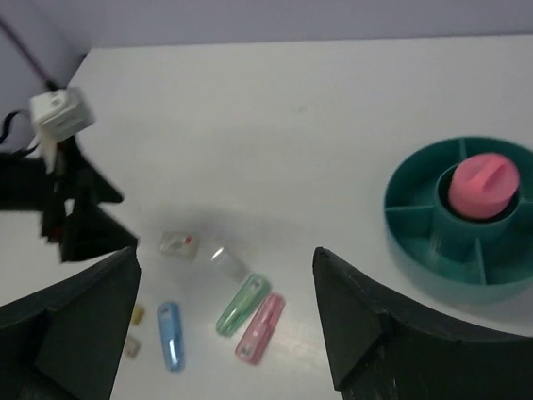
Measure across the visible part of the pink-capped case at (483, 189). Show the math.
True span ≈ 5.2 cm
Edge pixels: (483, 153), (483, 219)
Apparent span = 219 - 153 = 66 px
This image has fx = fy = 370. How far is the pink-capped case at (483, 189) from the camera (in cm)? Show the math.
Distance = focal length · true span / apparent span = 370 · 5.2 / 66 = 29.2 cm
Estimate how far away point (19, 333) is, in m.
0.07
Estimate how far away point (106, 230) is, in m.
0.39
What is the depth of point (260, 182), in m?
0.53
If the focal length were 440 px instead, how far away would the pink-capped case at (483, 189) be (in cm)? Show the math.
Distance = focal length · true span / apparent span = 440 · 5.2 / 66 = 34.7 cm
